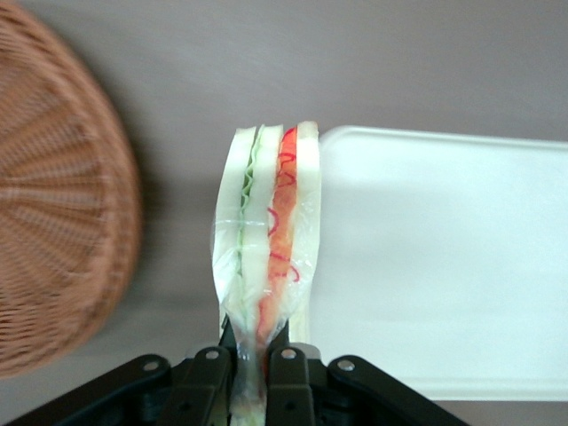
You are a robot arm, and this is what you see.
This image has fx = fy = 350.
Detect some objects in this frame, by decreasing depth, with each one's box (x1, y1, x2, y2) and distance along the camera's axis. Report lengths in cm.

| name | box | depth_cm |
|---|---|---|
| white tray | [310, 127, 568, 400] | 32.6 |
| brown wicker basket | [0, 1, 141, 377] | 27.8 |

